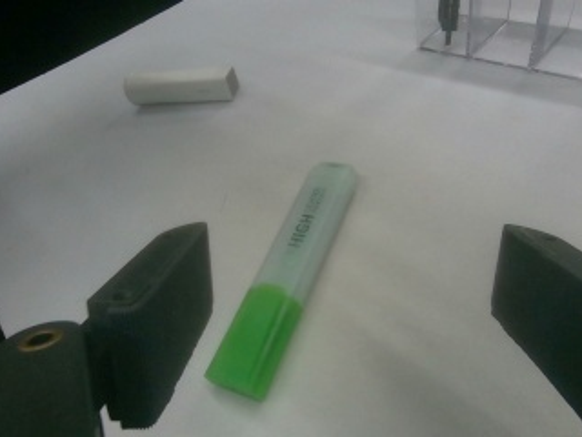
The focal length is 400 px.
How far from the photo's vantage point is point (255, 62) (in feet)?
1.10

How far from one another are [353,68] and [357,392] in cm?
23.2

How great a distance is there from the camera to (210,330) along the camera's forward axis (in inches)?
6.95

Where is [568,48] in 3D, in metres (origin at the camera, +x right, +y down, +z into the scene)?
(0.158, -0.097, 0.214)

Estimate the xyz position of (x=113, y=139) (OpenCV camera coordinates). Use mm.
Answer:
(-134, -60, 308)

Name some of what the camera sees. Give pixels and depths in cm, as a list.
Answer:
- highlighter (295, 281): 16.6 cm
- eraser (179, 86): 30.6 cm

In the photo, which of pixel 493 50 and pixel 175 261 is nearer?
pixel 175 261

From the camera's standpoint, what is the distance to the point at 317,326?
16.4 centimetres

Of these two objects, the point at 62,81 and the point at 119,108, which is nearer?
the point at 119,108

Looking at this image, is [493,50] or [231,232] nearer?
[231,232]

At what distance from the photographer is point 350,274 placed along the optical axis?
0.578ft

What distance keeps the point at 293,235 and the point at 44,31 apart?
867 mm

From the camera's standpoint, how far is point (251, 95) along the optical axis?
0.30m

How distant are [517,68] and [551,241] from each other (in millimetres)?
209

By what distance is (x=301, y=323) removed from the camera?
167 millimetres

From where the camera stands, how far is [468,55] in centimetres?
26.1

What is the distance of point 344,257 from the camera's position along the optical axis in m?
0.18

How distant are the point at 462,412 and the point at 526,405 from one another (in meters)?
0.02
